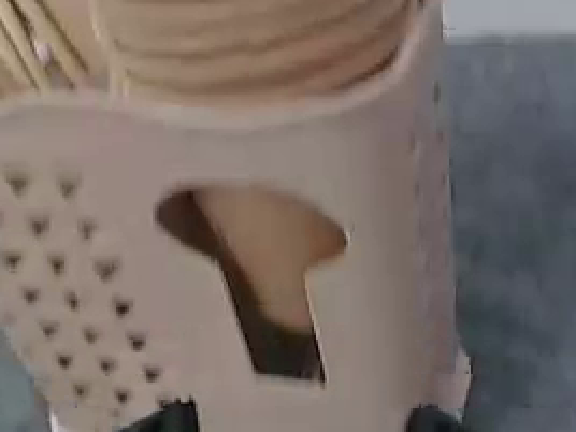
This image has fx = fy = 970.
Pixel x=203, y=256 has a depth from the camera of 0.25 meters.
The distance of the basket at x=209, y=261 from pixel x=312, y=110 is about 0.06 meters.
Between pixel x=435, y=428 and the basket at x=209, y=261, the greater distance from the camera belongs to the basket at x=209, y=261.
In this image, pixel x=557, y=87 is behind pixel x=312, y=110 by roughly 0.24 meters.
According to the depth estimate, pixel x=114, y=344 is 0.30 meters from the camera.
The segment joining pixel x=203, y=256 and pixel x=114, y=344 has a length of 0.06 meters.
